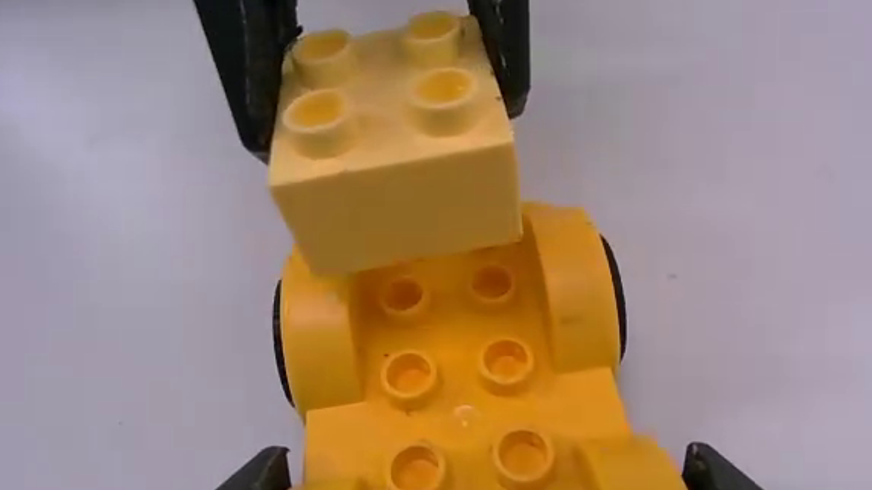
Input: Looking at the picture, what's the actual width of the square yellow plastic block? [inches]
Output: 1.3 in
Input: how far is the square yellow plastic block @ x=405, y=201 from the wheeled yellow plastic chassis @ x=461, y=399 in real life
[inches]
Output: 1.3 in
